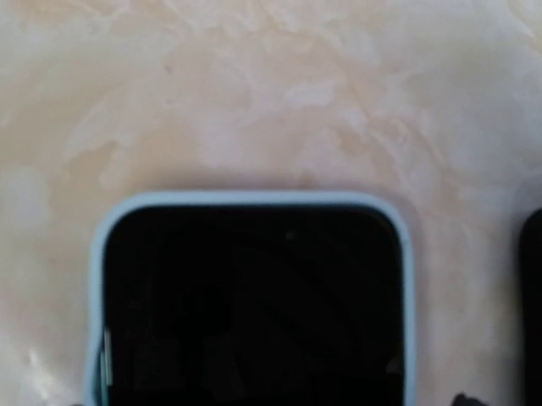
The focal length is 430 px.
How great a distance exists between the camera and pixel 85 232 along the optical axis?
0.333 feet

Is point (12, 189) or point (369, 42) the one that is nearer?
point (12, 189)

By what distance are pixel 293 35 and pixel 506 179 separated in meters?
0.078

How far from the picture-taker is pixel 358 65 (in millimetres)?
120

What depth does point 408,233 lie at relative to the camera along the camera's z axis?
116 millimetres

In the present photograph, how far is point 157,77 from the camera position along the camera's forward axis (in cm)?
11.0

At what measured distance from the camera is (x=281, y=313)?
10.0cm

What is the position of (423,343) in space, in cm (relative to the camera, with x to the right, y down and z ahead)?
(4.3, 3.9, 11.2)

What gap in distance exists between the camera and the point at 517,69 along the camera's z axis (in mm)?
131

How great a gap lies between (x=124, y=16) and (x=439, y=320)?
4.80 inches

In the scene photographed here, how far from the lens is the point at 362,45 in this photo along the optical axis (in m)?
0.121

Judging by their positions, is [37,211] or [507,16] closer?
[37,211]

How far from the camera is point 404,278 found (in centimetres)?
10.6

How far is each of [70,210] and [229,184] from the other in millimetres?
40

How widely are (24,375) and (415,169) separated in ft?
0.383

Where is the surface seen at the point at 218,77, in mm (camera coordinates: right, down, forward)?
(-13, -34, 112)

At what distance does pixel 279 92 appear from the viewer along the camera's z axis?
11.5 cm

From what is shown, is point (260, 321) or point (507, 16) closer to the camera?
point (260, 321)

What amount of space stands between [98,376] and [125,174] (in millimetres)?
50

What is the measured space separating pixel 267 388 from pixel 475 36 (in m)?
0.125

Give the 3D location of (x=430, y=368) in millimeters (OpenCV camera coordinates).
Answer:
(46, 46, 111)
